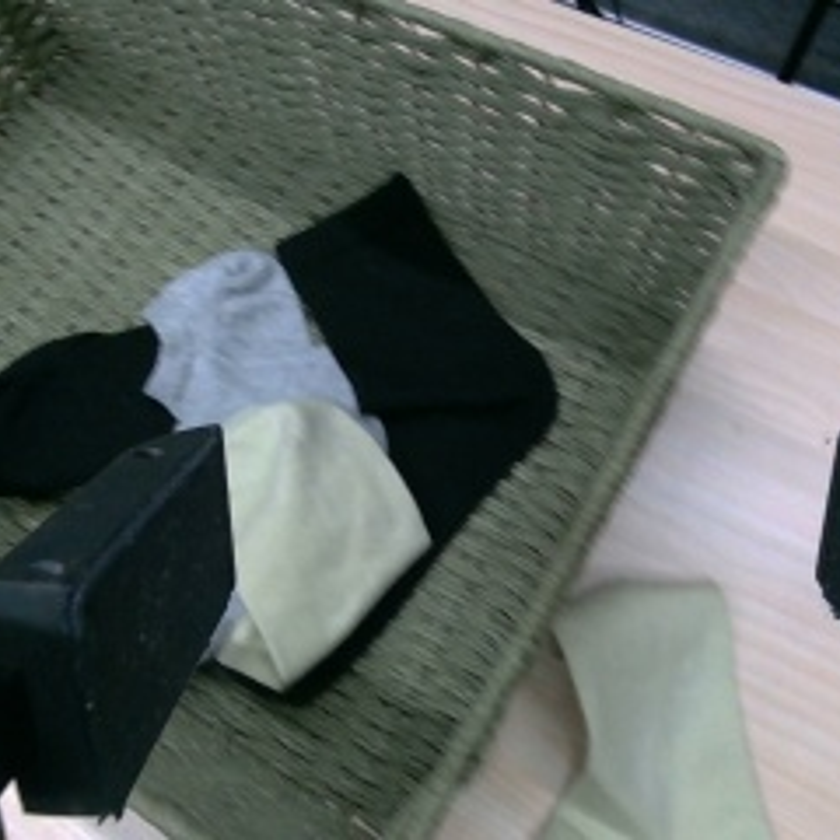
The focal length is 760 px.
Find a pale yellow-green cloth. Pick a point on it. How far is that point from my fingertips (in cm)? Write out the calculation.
Where the fingertips would meet: at (517, 463), depth: about 11.2 cm
Pale yellow-green cloth: at (327, 519), depth: about 28.8 cm
Ahead = object depth - fingertip depth = 28.8 - 11.2 = 17.6 cm
Right of the fingertips: about -5.8 cm
Down from the fingertips: about 3.2 cm
Straight-line distance = sqrt(ahead^2 + right^2 + down^2) = sqrt(17.6^2 + (-5.8)^2 + 3.2^2) = 18.8 cm
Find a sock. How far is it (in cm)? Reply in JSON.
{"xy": [243, 358], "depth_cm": 33.5}
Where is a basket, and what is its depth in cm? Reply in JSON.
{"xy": [68, 145], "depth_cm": 39.9}
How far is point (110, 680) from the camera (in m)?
0.068
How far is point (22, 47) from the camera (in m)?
0.394
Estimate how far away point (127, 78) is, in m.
0.411
